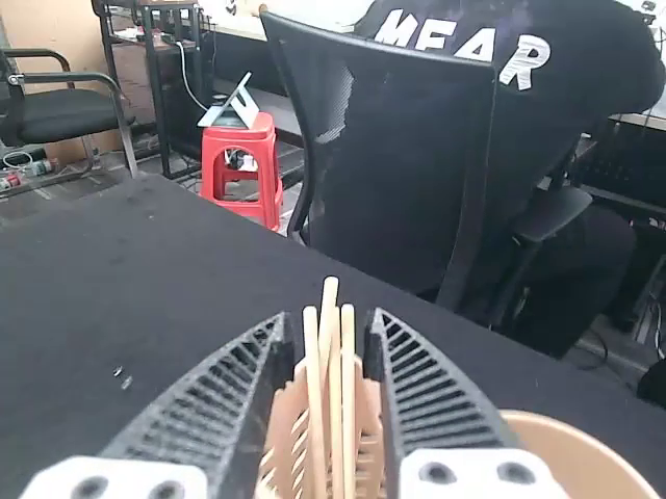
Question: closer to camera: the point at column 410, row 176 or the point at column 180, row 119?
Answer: The point at column 410, row 176 is the nearer one.

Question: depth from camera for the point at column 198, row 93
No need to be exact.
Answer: Roughly 211 cm from the viewpoint.

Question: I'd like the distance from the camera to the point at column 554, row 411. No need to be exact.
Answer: I'd say 37 cm.

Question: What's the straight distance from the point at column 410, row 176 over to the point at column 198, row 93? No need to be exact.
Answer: I'd say 163 cm.

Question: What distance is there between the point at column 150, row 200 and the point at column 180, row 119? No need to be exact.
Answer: Somewhere around 168 cm.

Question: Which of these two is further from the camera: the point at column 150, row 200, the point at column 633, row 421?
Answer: The point at column 150, row 200 is deeper.

